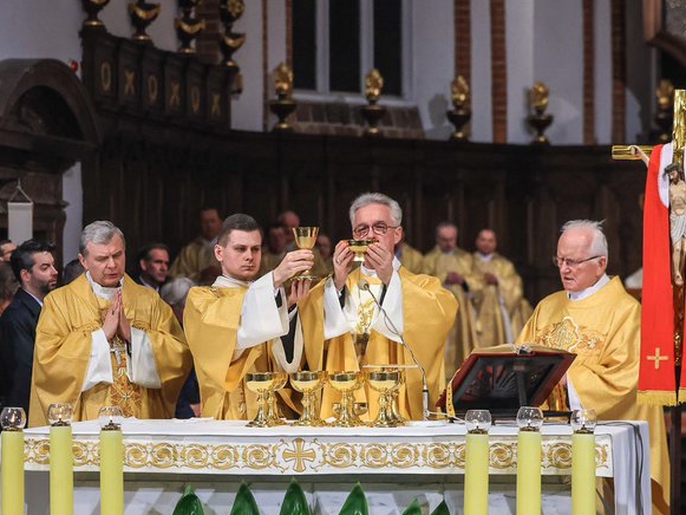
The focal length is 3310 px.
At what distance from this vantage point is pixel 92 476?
409 inches

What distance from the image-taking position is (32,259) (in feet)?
52.7

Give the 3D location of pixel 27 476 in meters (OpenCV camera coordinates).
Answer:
(-1.01, 0.70, 10.58)

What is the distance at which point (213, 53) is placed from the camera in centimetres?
2857

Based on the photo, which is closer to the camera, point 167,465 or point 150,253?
point 167,465

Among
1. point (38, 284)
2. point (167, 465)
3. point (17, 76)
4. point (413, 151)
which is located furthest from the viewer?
point (413, 151)

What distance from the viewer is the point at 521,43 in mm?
34518

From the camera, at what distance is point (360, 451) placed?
976cm

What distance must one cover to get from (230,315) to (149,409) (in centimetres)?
132

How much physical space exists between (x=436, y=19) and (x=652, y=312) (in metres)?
24.0

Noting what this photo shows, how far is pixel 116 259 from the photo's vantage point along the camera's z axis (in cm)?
1195

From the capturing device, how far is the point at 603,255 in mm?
11933

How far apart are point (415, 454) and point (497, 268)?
65.9 feet

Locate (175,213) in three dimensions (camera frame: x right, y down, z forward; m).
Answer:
(-1.35, -0.36, 26.75)

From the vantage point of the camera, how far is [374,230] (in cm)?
1080

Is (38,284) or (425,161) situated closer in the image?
(38,284)

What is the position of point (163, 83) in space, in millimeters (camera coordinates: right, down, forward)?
(-1434, -1391, 26467)

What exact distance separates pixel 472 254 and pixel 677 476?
20519mm

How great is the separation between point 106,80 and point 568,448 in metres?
15.4

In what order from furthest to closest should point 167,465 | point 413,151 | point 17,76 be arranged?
1. point 413,151
2. point 17,76
3. point 167,465

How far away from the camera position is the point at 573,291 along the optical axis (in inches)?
475

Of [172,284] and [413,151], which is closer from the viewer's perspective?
[172,284]

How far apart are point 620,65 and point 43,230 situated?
501 inches
